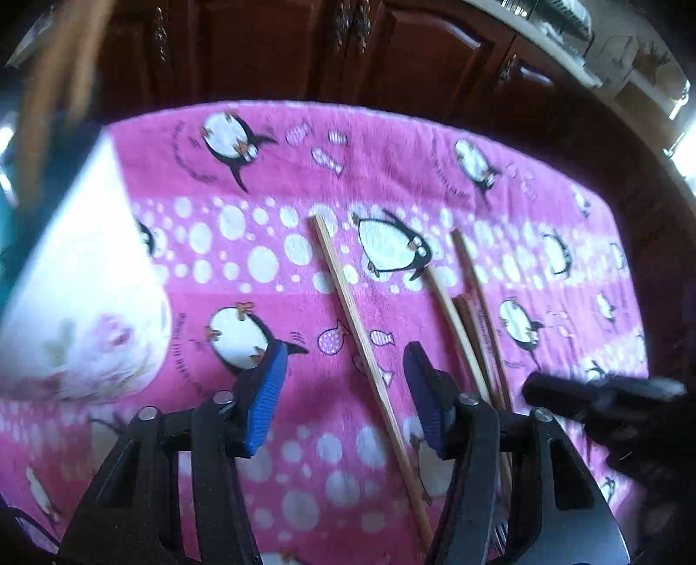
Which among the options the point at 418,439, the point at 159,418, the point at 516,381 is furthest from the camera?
the point at 516,381

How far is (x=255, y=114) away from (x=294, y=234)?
9.3 cm

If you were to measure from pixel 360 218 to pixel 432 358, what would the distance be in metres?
0.103

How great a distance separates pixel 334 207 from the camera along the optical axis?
17.8 centimetres

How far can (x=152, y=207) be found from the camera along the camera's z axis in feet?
0.487

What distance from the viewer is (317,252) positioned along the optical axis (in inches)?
6.50

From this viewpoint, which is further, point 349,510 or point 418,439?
point 418,439

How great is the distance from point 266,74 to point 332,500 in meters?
0.696

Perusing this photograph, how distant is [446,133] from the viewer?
0.606ft

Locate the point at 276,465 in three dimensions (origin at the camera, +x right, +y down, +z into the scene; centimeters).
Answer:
(-3.3, 8.8, 10.6)

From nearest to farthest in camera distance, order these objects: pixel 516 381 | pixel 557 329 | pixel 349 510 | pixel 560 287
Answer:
pixel 349 510 → pixel 516 381 → pixel 557 329 → pixel 560 287

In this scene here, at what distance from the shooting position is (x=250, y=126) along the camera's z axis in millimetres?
152

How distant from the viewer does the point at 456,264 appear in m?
0.183

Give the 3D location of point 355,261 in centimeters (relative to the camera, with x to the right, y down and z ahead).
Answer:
(0.7, -1.4, 16.8)

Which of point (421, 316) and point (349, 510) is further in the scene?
point (421, 316)

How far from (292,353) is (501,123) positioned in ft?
2.839

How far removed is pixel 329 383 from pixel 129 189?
193mm

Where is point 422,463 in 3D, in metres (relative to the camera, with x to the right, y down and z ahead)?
(0.042, 0.096, 0.116)

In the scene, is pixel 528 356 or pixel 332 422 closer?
pixel 332 422

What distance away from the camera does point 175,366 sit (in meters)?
0.120

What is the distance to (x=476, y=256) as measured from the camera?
190 millimetres

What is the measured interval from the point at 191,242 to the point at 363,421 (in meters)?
0.148

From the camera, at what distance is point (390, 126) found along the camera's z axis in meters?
0.173
